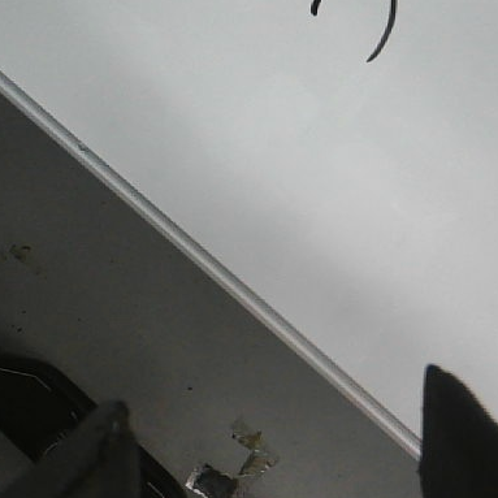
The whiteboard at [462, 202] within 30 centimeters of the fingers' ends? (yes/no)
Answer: yes
